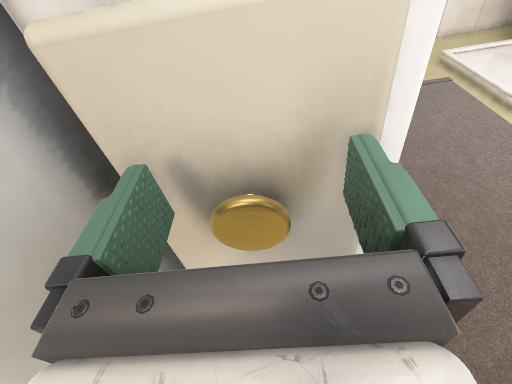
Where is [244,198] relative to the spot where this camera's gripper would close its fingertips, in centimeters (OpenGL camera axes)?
(-0.3, -1.0, -0.5)

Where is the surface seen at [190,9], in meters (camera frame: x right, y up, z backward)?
(-0.025, 0.070, -0.098)

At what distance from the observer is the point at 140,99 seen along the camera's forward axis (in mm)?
122

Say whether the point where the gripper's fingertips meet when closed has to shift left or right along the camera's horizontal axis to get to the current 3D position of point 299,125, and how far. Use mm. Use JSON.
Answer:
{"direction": "right", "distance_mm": 25}

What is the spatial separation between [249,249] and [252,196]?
0.145 ft

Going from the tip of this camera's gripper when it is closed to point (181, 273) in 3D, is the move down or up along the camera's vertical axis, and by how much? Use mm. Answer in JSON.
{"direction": "down", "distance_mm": 28}

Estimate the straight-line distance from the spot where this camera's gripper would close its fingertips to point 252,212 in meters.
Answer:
0.019

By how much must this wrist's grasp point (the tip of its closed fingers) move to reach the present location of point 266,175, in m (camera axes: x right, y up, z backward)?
(0.009, 0.004, -0.026)

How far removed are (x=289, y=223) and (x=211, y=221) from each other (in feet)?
0.146

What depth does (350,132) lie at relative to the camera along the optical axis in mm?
136

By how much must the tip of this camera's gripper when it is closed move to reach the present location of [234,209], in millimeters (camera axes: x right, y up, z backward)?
(-9, -16, -5)

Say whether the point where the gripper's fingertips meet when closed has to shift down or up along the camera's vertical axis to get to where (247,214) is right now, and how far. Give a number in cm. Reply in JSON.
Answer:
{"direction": "down", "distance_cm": 1.9}

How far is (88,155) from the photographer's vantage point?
24.0cm

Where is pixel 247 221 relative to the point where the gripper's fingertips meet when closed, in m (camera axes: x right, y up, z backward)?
(-0.002, -0.023, -0.013)

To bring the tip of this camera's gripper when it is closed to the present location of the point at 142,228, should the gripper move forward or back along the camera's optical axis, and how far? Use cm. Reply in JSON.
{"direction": "back", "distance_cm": 1.9}

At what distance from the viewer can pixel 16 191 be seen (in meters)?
0.172

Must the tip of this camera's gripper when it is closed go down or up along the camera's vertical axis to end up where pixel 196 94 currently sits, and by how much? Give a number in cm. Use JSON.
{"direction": "up", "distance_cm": 4.0}

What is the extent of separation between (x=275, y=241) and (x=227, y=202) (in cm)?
4.2

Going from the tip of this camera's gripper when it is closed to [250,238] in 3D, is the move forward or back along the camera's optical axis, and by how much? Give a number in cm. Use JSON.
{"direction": "forward", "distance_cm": 2.4}

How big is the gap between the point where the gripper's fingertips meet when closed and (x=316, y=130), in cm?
4.4
